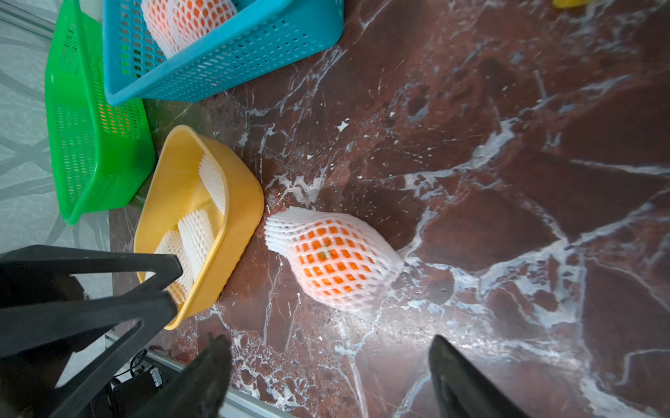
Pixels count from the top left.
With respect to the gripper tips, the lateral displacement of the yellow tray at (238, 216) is 4 inches left.
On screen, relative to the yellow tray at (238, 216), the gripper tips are lower.
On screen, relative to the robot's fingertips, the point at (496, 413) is lower.
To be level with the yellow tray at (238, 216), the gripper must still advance 7 inches.
